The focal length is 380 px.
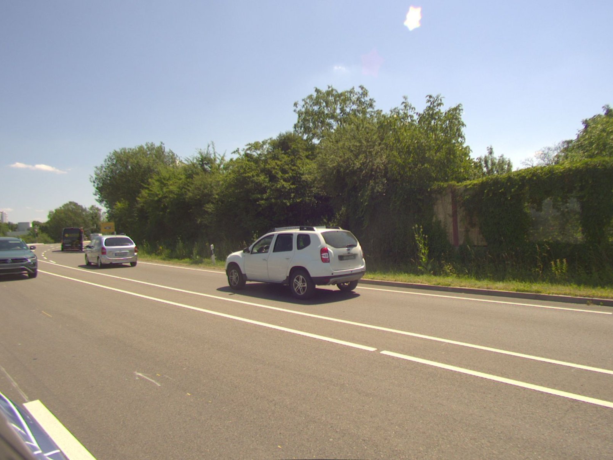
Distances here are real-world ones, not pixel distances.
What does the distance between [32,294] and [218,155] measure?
23888mm

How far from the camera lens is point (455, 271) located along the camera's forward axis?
1176 cm

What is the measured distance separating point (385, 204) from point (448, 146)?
310 centimetres

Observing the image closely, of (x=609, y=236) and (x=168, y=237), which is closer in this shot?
(x=609, y=236)

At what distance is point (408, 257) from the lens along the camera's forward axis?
26.6ft

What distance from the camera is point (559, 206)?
34.8ft

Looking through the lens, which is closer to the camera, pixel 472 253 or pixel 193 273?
pixel 472 253

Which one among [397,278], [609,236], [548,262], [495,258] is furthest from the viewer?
[495,258]

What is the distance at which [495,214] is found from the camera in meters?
11.6

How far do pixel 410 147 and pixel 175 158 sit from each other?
3665cm

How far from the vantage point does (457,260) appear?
39.6ft

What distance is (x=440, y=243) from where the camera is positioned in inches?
515

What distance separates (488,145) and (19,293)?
15641 millimetres

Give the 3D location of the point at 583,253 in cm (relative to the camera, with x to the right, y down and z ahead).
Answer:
(747, 62, 996)

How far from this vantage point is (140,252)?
60.4 feet

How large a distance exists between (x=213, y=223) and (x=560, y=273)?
20.2 metres

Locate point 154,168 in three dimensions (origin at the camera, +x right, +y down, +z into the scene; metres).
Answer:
(-16.83, -6.61, 43.16)

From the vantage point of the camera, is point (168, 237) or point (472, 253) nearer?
point (472, 253)

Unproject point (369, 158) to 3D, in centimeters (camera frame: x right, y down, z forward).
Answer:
(265, -295, 1598)

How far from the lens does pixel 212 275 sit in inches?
560

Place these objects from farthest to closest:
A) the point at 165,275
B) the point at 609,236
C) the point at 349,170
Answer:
1. the point at 349,170
2. the point at 165,275
3. the point at 609,236

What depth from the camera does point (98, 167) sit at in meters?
43.7

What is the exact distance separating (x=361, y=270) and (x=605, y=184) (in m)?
7.31
